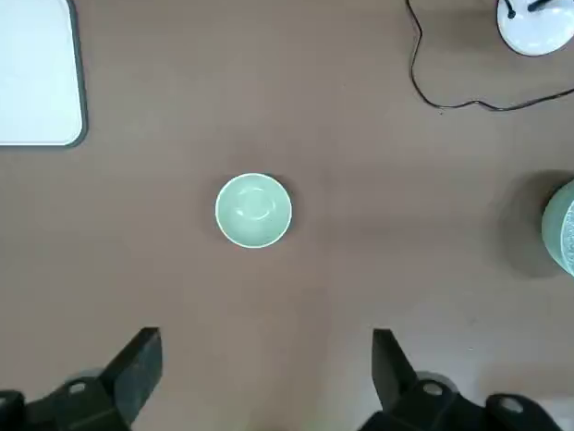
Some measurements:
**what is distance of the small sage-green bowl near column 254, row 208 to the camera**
59.9cm.

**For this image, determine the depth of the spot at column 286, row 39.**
57.0cm.

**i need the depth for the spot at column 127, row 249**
62.5cm.

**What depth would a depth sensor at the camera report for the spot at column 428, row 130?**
60.6cm.

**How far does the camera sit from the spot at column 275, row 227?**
59.0cm.

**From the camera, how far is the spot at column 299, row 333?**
66.7cm.

